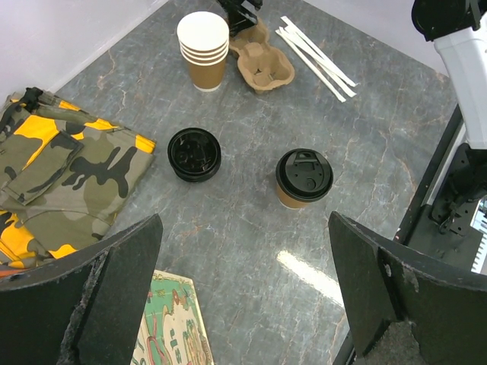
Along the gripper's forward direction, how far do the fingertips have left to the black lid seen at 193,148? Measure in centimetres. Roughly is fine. 30 cm forward.
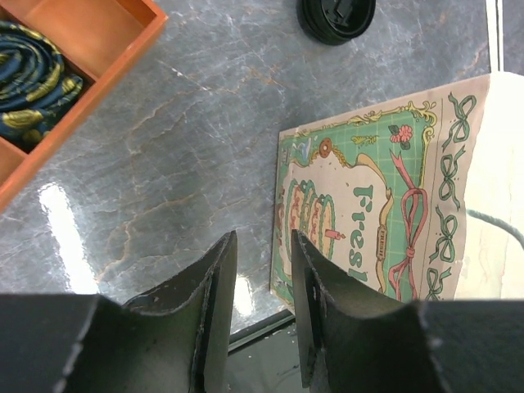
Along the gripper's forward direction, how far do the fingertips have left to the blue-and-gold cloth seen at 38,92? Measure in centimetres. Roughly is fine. 14 cm forward.
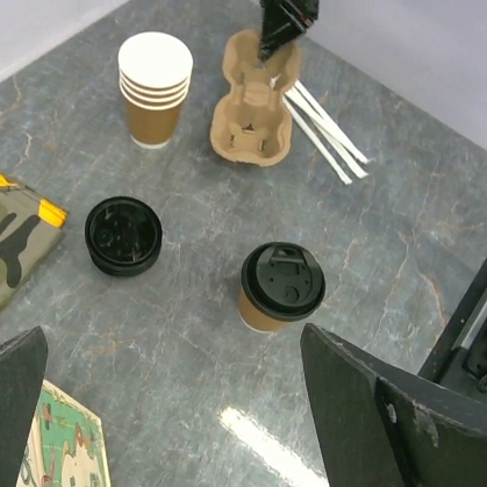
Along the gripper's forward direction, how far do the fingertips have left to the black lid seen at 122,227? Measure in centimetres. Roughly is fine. 32 cm forward.
